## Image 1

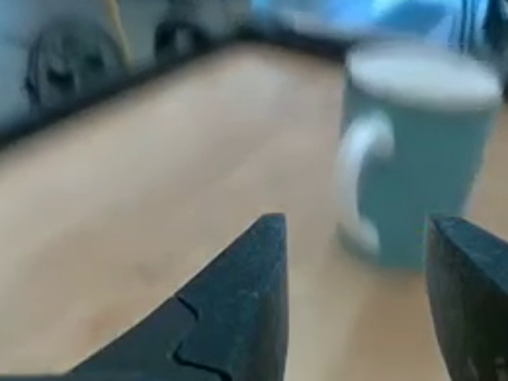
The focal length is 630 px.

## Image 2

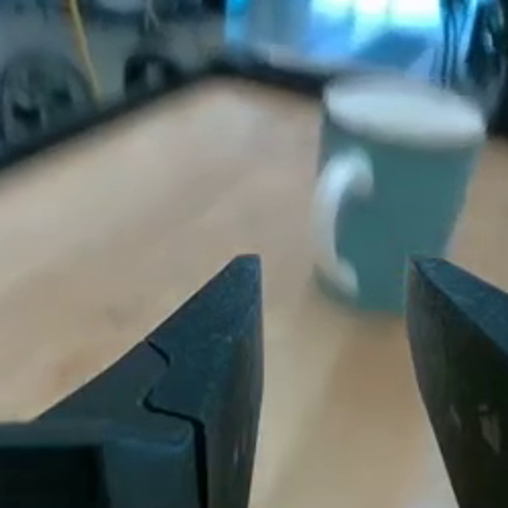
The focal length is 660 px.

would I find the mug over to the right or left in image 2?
right
